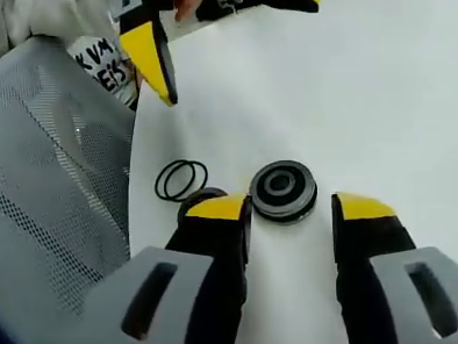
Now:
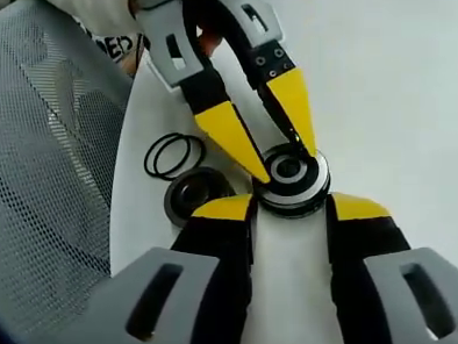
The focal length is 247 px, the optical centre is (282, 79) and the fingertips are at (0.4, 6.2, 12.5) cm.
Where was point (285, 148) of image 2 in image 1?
[277, 164]
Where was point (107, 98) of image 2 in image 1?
[111, 129]
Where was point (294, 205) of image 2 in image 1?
[286, 212]
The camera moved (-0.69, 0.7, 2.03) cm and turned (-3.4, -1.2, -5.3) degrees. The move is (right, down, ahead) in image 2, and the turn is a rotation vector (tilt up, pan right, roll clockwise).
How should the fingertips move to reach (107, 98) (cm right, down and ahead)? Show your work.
In image 1: (111, 129)
Lens distortion: too large to triangulate
Depth ≈ 24.0 cm
Right of the camera ≈ -20.8 cm
Down from the camera ≈ 2.2 cm
Offset = (right, down, depth) − fingertips = (-20.8, 2.2, 24.0) − (0.4, 6.2, 12.5) = (-21.2, -4.0, 11.5) cm
Between the fingers? no
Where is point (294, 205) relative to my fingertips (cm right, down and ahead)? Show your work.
In image 1: (286, 212)
Lens distortion: too large to triangulate
Depth ≈ 10.9 cm
Right of the camera ≈ 0.6 cm
Down from the camera ≈ 6.1 cm
Offset = (right, down, depth) − fingertips = (0.6, 6.1, 10.9) − (0.4, 6.2, 12.5) = (0.2, -0.1, -1.6) cm
Between the fingers? yes
